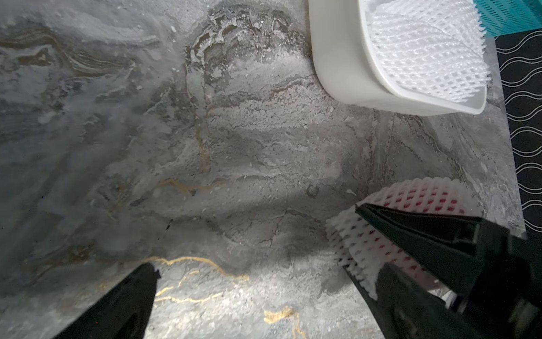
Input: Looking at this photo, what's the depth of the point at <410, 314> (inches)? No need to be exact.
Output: 3 inches
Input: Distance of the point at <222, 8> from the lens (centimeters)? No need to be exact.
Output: 16 centimeters
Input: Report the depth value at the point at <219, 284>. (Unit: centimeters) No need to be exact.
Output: 16 centimeters
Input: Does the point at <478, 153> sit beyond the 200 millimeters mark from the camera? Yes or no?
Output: yes
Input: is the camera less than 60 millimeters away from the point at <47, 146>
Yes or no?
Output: no
